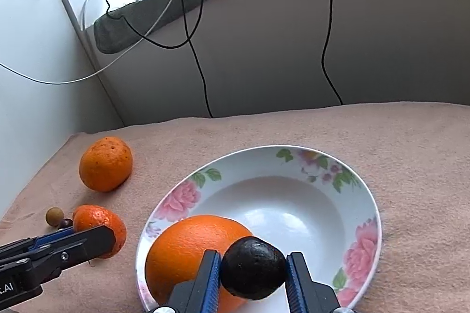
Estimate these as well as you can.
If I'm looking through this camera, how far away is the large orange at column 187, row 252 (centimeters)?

Around 15 centimeters

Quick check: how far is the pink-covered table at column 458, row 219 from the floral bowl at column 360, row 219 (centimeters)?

Around 9 centimeters

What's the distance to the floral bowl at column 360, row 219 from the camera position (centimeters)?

Around 18 centimeters

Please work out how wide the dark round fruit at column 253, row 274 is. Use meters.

Around 0.03 meters

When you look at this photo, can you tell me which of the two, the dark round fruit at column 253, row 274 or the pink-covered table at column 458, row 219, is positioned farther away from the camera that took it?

The pink-covered table

